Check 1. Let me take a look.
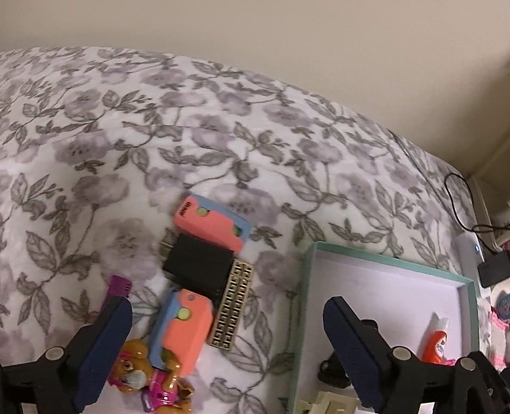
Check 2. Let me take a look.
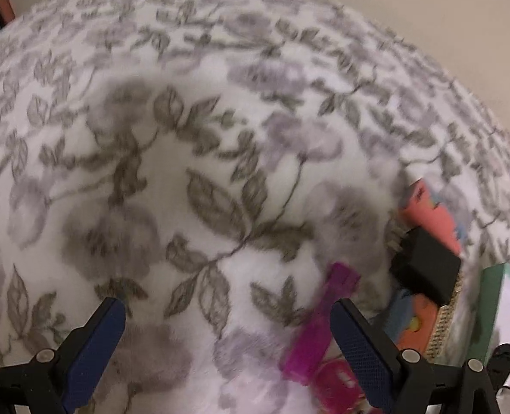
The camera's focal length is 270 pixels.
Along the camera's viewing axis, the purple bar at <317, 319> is 148 mm out.
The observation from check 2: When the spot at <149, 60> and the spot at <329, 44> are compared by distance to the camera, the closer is the spot at <149, 60>.
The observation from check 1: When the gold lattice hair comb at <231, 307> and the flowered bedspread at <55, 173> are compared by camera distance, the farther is the flowered bedspread.
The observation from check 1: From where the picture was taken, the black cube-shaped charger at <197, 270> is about 208 mm away.
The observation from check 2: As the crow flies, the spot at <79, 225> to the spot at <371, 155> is 236 mm.
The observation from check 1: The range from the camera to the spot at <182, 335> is 181 mm.
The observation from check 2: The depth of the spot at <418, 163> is 219 mm.
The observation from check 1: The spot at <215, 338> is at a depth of 194 mm.
